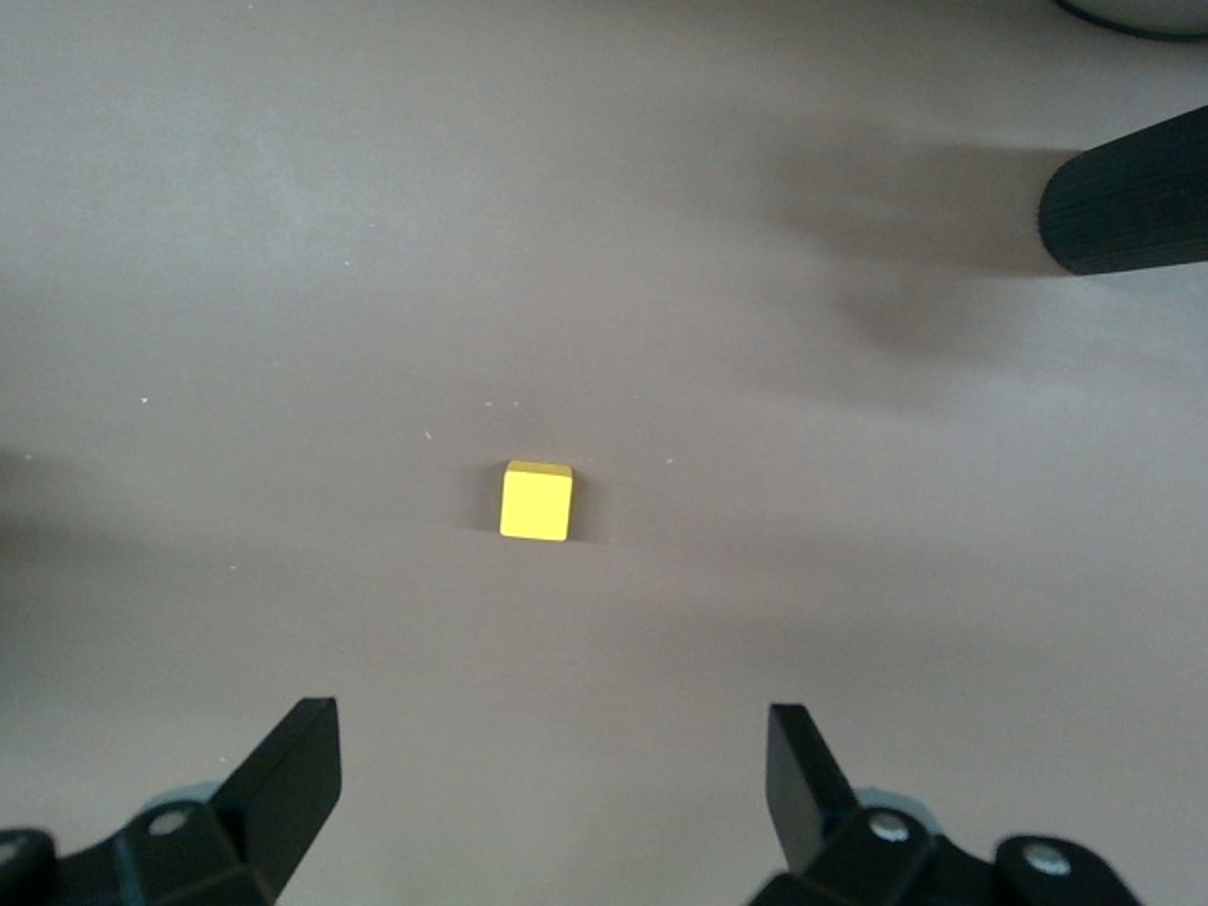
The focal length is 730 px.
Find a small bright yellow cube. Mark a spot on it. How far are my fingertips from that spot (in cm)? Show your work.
Where the fingertips would meet: pixel (560, 721), depth ≈ 16.4 cm
Small bright yellow cube: pixel (535, 510), depth ≈ 54.9 cm
Forward = object depth - fingertip depth = 54.9 - 16.4 = 38.5 cm
Right of the fingertips ≈ -4.4 cm
Down from the fingertips ≈ -1.9 cm
Distance = √(forward² + right² + down²) = √(38.5² + (-4.4)² + (-1.9)²) = 38.8 cm
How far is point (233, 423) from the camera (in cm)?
57.4
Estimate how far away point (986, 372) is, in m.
0.59
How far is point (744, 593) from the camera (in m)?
0.62
